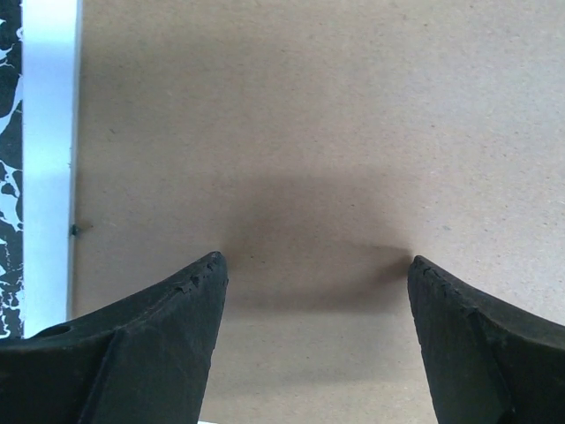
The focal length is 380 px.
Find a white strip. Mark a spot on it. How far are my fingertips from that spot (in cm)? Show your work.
Where the fingertips would meet: at (317, 261), depth ≈ 14.9 cm
White strip: at (50, 33), depth ≈ 13.1 cm
Forward = object depth - fingertip depth = 13.1 - 14.9 = -1.8 cm
Right of the fingertips ≈ -9.2 cm
Down from the fingertips ≈ -8.1 cm
Distance = √(forward² + right² + down²) = √((-1.8)² + (-9.2)² + (-8.1)²) = 12.4 cm
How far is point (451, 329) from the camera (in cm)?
10.0
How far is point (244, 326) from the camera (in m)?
0.16
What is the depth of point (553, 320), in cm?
16.8
